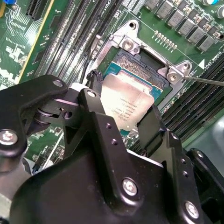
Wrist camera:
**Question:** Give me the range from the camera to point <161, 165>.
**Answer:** Approximately 3.9 inches.

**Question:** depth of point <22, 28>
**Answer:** Approximately 5.8 inches.

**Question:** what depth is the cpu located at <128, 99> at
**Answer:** Approximately 5.8 inches.

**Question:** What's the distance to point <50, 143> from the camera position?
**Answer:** Approximately 8.3 inches.

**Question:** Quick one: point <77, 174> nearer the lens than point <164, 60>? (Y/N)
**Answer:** Y.

